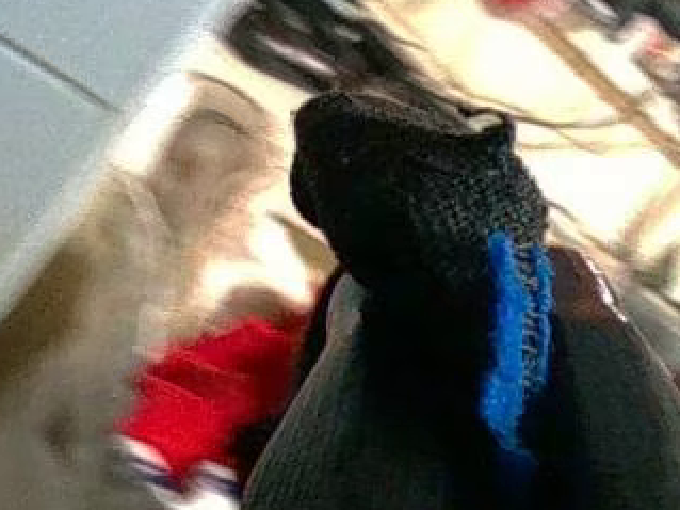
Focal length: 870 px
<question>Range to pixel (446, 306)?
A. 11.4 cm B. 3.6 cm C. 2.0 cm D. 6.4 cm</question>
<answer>D</answer>
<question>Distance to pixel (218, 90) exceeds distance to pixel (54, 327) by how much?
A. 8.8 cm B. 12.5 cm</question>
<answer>A</answer>
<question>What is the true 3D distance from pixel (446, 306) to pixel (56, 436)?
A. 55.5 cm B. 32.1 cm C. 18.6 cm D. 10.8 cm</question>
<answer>B</answer>
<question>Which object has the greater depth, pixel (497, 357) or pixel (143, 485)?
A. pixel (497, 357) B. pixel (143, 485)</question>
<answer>B</answer>
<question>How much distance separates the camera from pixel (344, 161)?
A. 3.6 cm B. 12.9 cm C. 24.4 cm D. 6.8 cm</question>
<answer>D</answer>
